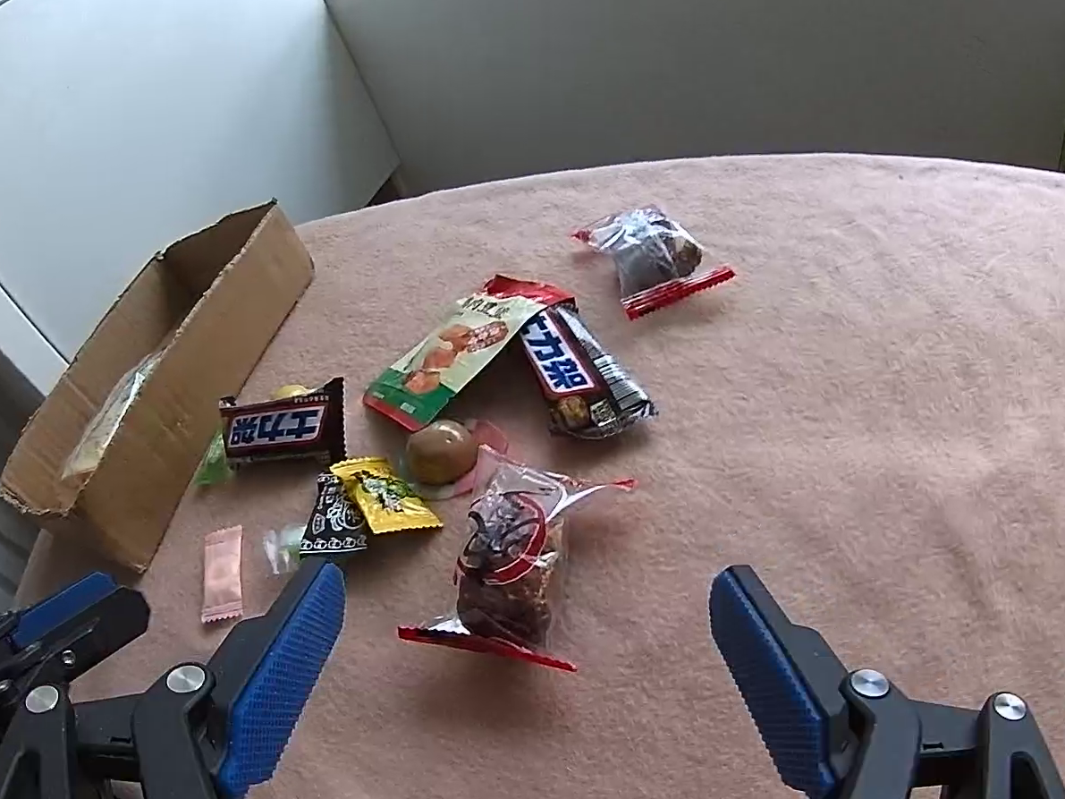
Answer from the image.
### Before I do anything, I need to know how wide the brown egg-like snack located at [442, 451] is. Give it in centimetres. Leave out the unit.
2.9

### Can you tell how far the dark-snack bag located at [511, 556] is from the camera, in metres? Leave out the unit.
0.154

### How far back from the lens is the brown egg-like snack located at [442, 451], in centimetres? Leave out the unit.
21.0

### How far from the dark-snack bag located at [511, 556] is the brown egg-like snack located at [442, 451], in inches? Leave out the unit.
2.7

